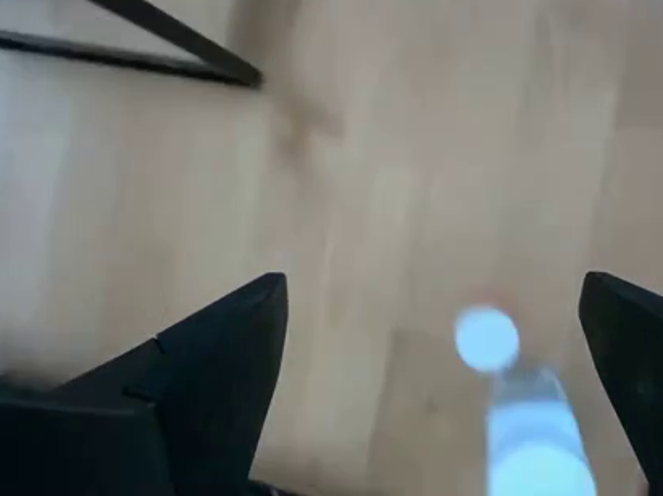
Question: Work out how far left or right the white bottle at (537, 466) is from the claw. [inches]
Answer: Should be 1.9 inches to the right.

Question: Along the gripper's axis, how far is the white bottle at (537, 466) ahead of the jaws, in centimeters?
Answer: Approximately 5.3 centimeters.

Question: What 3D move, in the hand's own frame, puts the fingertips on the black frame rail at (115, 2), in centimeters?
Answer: Move 10.9 centimeters to the left, 6.3 centimeters up and 10.7 centimeters forward.

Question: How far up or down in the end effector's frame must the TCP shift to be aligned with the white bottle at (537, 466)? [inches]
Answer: The up/down offset of the white bottle at (537, 466) from the tool axis, in gripper coordinates, is 3.9 inches down.

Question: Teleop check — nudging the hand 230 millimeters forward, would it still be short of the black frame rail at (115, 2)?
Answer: no

